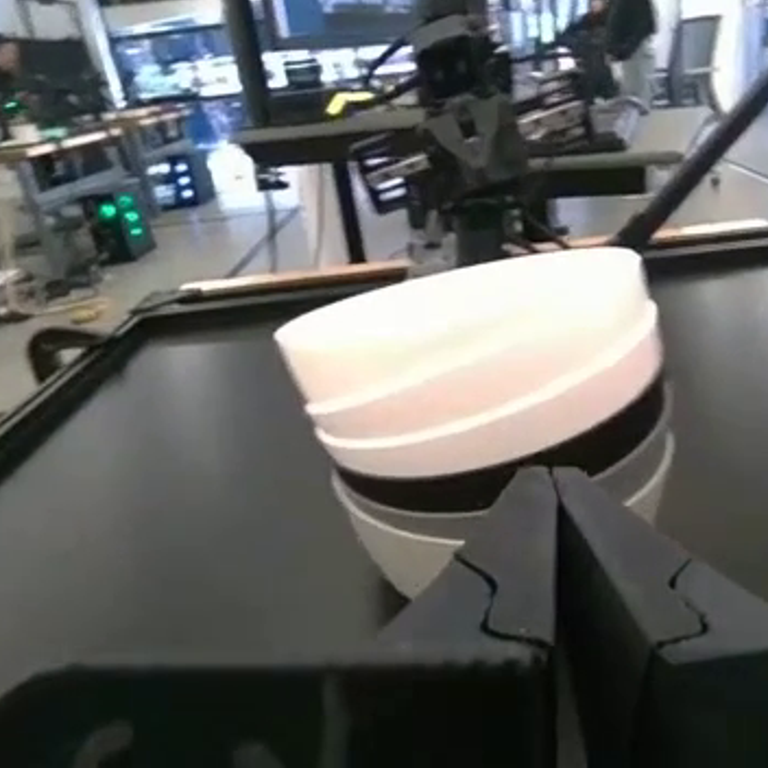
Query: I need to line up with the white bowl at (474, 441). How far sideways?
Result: left 15 mm
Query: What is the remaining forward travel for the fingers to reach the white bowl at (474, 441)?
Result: 126 mm
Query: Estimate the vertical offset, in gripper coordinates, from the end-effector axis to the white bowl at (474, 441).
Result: down 47 mm
